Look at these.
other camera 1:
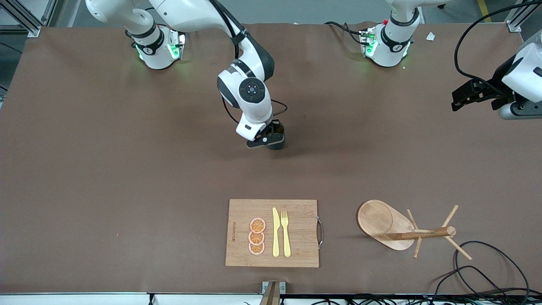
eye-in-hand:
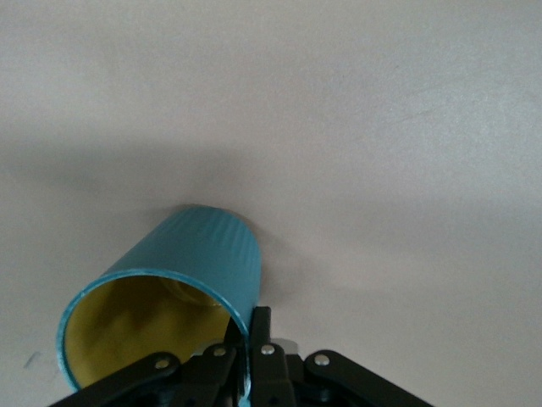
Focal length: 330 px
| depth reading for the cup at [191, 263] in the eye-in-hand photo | 140 mm |
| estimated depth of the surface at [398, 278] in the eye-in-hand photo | 224 mm |
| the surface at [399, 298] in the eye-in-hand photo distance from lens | 226 mm |
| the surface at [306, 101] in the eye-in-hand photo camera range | 205 mm |
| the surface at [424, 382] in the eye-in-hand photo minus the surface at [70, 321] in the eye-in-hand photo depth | 99 mm |
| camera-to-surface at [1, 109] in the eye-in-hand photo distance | 211 mm |
